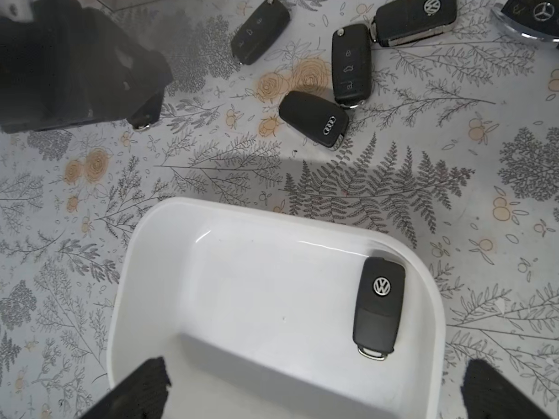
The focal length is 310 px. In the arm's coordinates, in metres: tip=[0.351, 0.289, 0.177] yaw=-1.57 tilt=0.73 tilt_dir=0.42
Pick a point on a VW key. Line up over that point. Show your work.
VW key: pixel (379, 302)
Going straight down, the gripper lands at: (381, 313)
Offset right in the image ≈ -0.002 m
Offset up in the image ≈ 0.007 m
Image right, in the arm's axes = (cos(yaw), sin(yaw)) = (cos(-1.57), sin(-1.57)) = (0.001, -1.000)
Image up, in the arm's axes = (-sin(yaw), cos(yaw)) = (1.000, 0.001)
Move = offset right * image right + offset up * image up = -0.002 * (0.001, -1.000) + 0.007 * (1.000, 0.001) = (0.007, 0.002) m
Goal = tip + move = (0.351, 0.289) + (0.007, 0.002) = (0.358, 0.291) m
Distance to move = sqrt(0.007^2 + 0.002^2) = 0.007 m
Lined up already (within 0.02 m)? 0.007 < 0.02, so yes
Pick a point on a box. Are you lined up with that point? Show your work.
Box: pixel (146, 259)
Going straight down, the gripper lands at: (381, 313)
Offset right in the image ≈ -0.194 m
Offset up in the image ≈ 0.035 m
Image right, in the arm's axes = (cos(yaw), sin(yaw)) = (cos(-1.57), sin(-1.57)) = (0.001, -1.000)
Image up, in the arm's axes = (-sin(yaw), cos(yaw)) = (1.000, 0.001)
Move = offset right * image right + offset up * image up = -0.194 * (0.001, -1.000) + 0.035 * (1.000, 0.001) = (0.035, 0.194) m
Goal = tip + move = (0.351, 0.289) + (0.035, 0.194) = (0.386, 0.483) m
Distance to move = sqrt(0.035^2 + 0.194^2) = 0.197 m
Lined up (within 0.02 m)? 0.197 >= 0.02, so no
